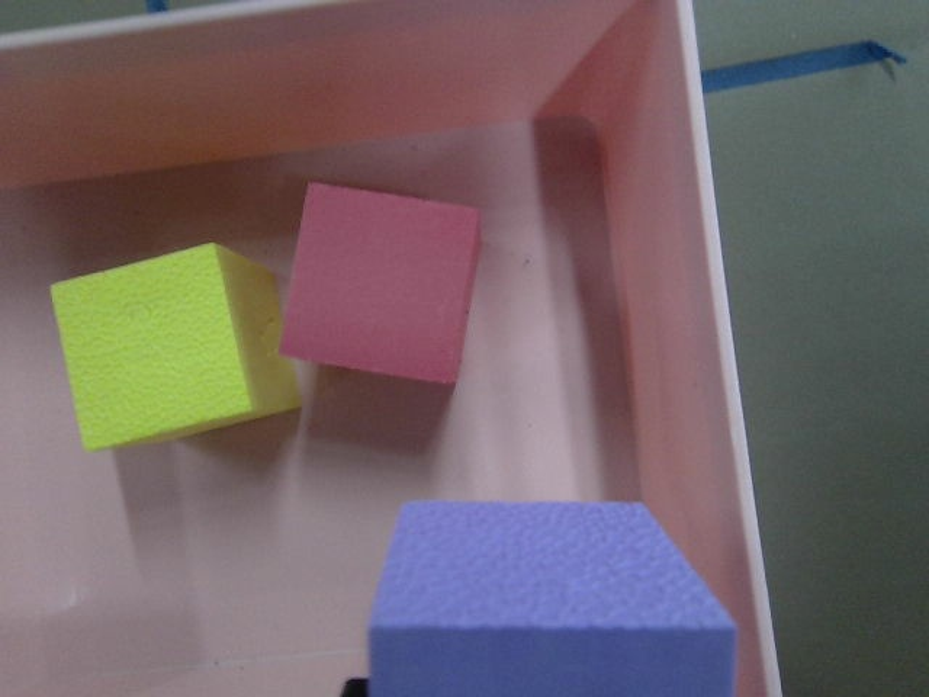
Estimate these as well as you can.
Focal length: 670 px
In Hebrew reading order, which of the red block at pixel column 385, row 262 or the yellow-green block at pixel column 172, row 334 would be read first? the red block
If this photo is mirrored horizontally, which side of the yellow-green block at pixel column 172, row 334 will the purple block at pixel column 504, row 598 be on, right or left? left
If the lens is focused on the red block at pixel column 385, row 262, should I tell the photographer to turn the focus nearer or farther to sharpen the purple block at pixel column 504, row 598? nearer
